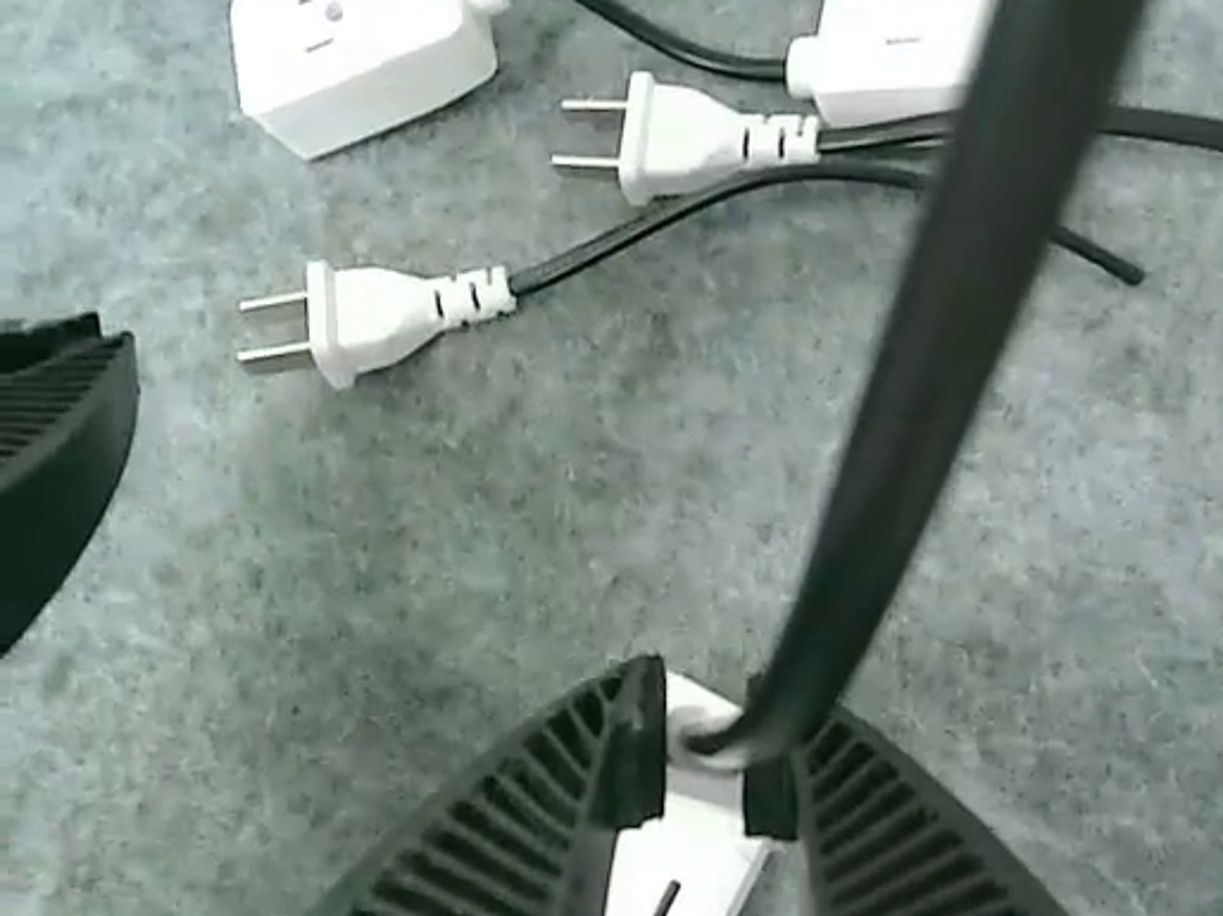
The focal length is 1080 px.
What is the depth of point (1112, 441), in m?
0.197
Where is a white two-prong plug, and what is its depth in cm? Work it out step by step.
Pixel: (684, 139)
Edge pixels: (673, 194), (700, 90)
Size in the image = √((700 - 673)² + (194 - 90)²) = 107 px
Real size ≈ 2.1 cm
Depth = focal length · real size / size in the image = 1080 · 2.1 / 107 = 21.2 cm
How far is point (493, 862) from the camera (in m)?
0.094
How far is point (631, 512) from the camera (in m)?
0.210
